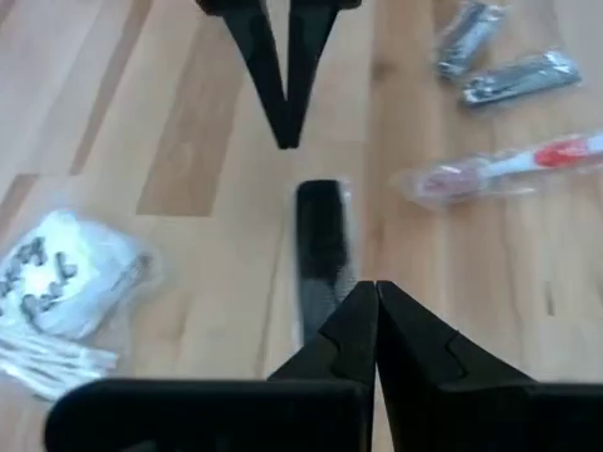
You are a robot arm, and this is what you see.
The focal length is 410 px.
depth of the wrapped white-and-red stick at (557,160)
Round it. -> Around 0.22 m
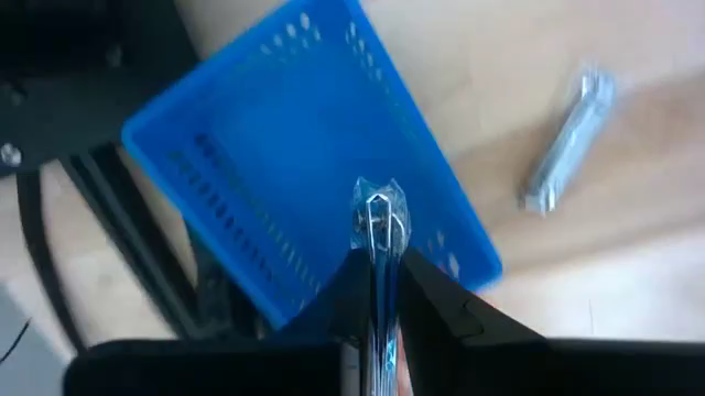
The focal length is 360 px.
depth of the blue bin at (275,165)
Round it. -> Around 0.21 m
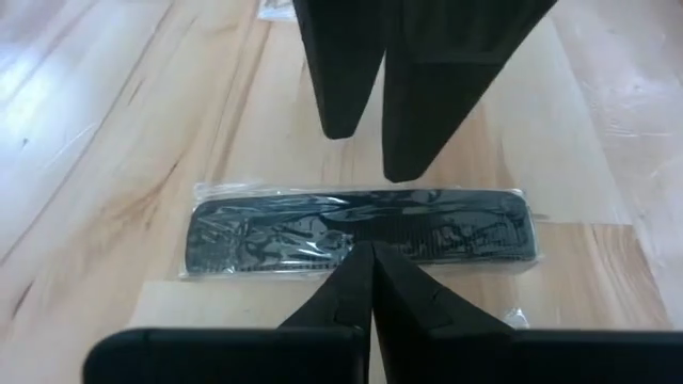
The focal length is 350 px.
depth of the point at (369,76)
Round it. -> Around 0.13 m
